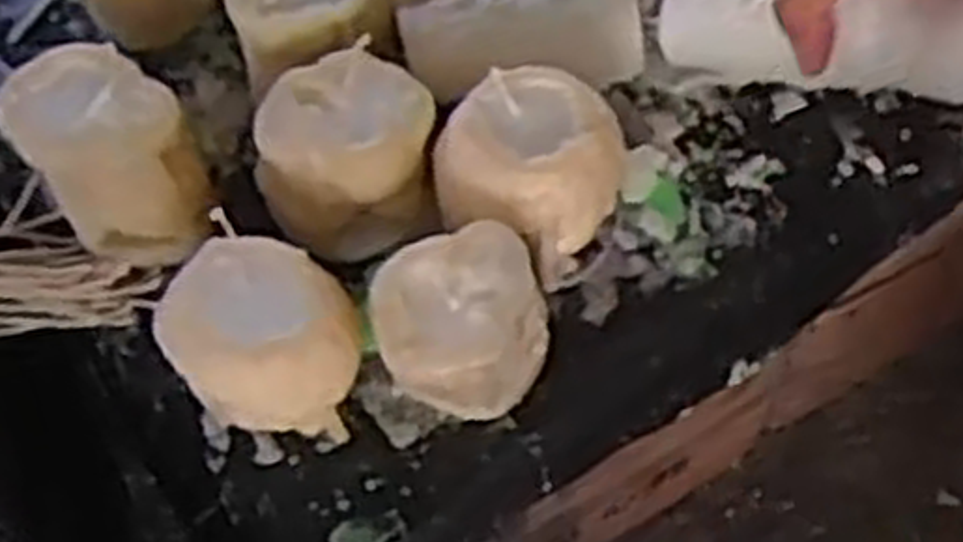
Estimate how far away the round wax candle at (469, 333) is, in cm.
61.9
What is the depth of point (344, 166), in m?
0.614
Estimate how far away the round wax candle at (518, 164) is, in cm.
64.3
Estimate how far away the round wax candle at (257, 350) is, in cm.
61.3
